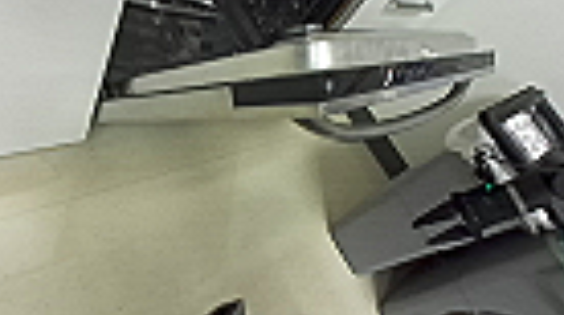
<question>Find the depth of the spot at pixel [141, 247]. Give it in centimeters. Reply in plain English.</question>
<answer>The z-distance from the camera to the spot at pixel [141, 247] is 98.0 cm.</answer>
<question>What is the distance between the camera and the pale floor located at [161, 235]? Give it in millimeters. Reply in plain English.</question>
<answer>The pale floor located at [161, 235] sits 1023 mm from the camera.</answer>
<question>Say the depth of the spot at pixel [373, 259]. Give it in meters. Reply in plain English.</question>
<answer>In this image, the depth of the spot at pixel [373, 259] is roughly 1.204 m.</answer>
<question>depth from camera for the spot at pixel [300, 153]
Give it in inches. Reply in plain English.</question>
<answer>From where the picture was taken, the spot at pixel [300, 153] is about 59.0 in away.</answer>
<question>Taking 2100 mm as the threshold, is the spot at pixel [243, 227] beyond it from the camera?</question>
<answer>no</answer>
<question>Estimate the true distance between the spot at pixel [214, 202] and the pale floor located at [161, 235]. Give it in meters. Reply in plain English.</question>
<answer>As the crow flies, the spot at pixel [214, 202] to the pale floor located at [161, 235] is 0.197 m.</answer>
